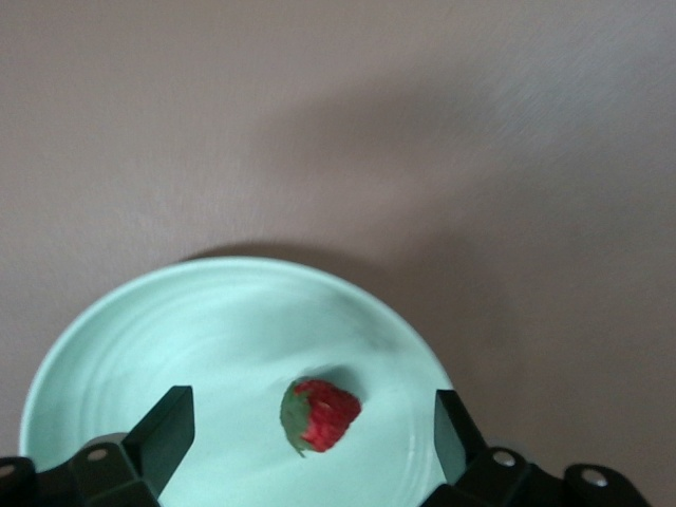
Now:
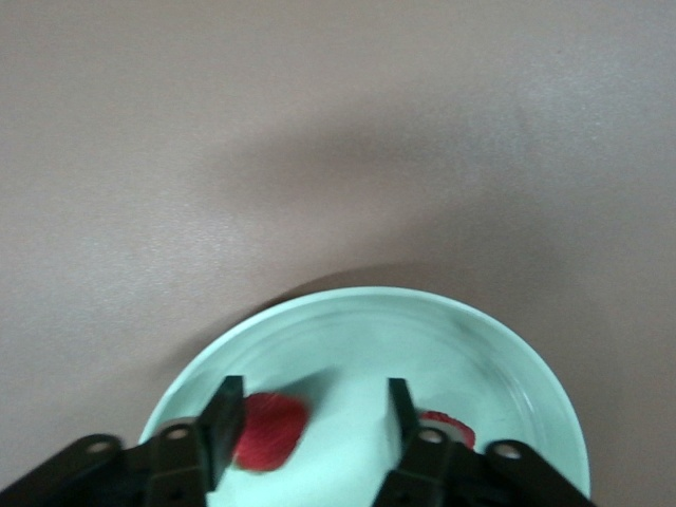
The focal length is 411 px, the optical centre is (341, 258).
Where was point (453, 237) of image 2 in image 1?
[339, 209]
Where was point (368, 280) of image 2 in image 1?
[254, 252]
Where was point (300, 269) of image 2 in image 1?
[187, 241]
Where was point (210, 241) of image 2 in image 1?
[99, 213]
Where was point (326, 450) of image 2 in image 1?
[219, 414]
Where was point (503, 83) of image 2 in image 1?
[387, 48]
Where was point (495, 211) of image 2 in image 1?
[383, 183]
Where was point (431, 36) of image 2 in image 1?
[309, 0]
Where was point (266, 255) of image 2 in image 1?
[153, 227]
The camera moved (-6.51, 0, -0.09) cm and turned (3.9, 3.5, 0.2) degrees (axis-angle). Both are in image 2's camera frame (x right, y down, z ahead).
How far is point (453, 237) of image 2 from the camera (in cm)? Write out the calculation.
Same point in image 1: (339, 209)
Lens distortion: small
Without the rotation = (339, 209) rotated by (-3.9, -3.5, -0.2) degrees = (314, 237)
Parallax in x = 314 − 453 = -139 px
Pixels from centre = 314 − 341 = -27 px
Depth = (focal length × move right − pixels from centre × move ahead) ÷ parallax = (411 × (-6.51) − (-27) × (-0.09)) ÷ (-139) = (-2675.61 − 2.43) ÷ (-139) = -2678.04 ÷ (-139) = 19.3 cm
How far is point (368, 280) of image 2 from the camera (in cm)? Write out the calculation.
Same point in image 1: (254, 252)
Lens distortion: small
Without the rotation = (254, 252) rotated by (-3.9, -3.5, -0.2) degrees = (227, 280)
Parallax in x = 227 − 368 = -141 px
Pixels from centre = 227 − 341 = -114 px
Depth = (focal length × move right − pixels from centre × move ahead) ÷ parallax = (411 × (-6.51) − (-114) × (-0.09)) ÷ (-141) = (-2675.61 − 10.26) ÷ (-141) = -2685.87 ÷ (-141) = 19.0 cm
